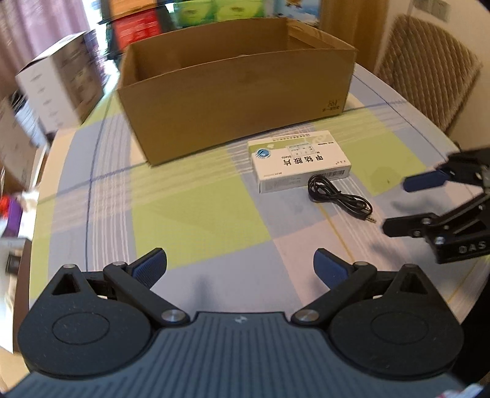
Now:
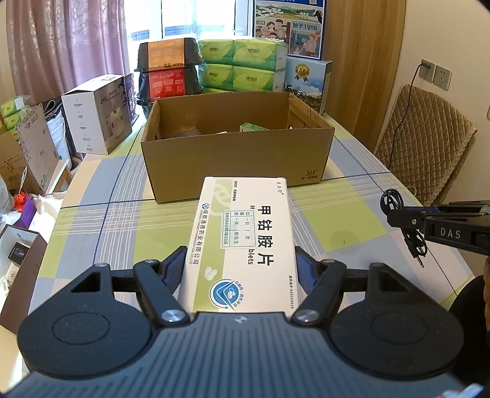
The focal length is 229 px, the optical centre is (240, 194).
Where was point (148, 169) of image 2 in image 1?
[132, 123]
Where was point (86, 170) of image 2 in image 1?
[59, 148]
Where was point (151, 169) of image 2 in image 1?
[135, 122]
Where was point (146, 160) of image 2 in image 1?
[127, 111]
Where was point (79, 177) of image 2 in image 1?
[52, 160]
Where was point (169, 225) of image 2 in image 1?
[171, 192]
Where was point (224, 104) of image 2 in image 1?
[211, 36]
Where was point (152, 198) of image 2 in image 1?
[143, 161]
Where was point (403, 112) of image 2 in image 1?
[401, 41]
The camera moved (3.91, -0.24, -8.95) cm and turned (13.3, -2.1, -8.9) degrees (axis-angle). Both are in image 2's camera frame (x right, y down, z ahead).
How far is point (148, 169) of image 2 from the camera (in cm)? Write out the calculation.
Match in image 1: (132, 123)
Lens distortion: too large to triangulate
Depth by eye ≈ 35.3 cm
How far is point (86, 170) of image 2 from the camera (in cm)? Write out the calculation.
Match in image 1: (59, 148)
Lens distortion: too large to triangulate
Depth by eye ≈ 47.4 cm
